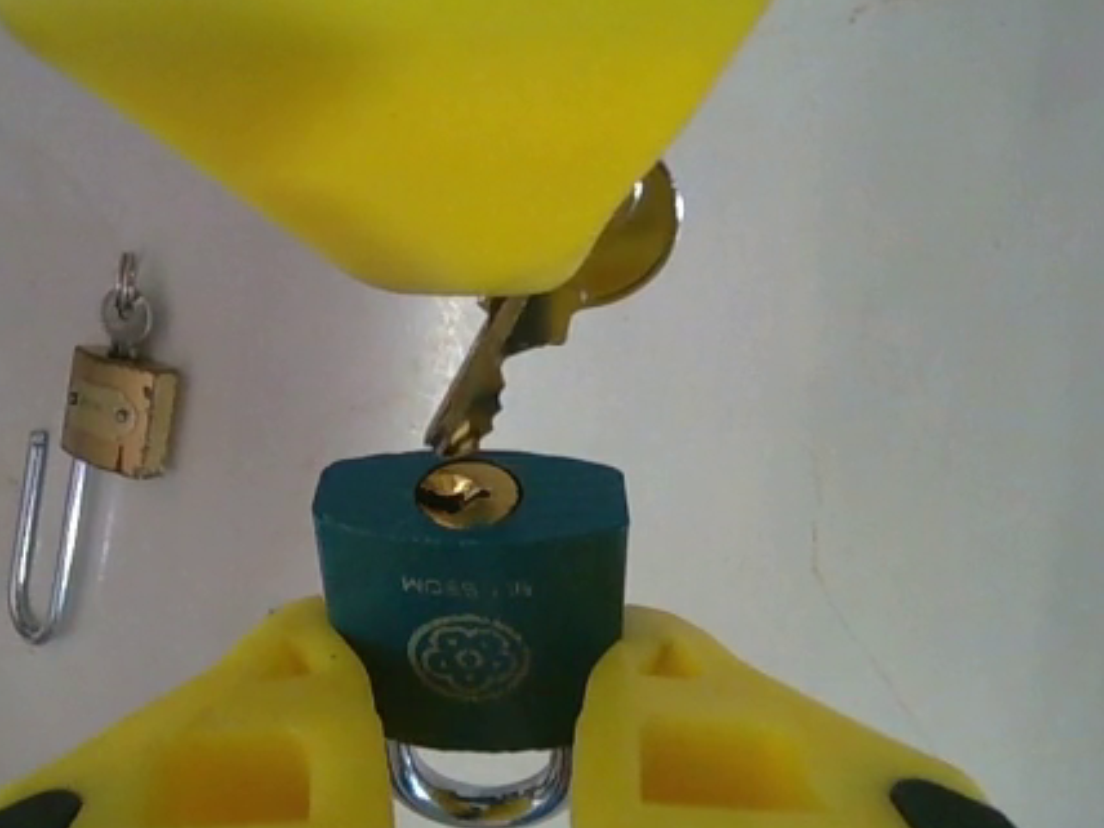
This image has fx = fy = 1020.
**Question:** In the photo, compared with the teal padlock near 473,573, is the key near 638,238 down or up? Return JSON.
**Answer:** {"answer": "up"}

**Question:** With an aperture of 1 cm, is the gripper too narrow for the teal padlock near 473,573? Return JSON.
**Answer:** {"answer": true}

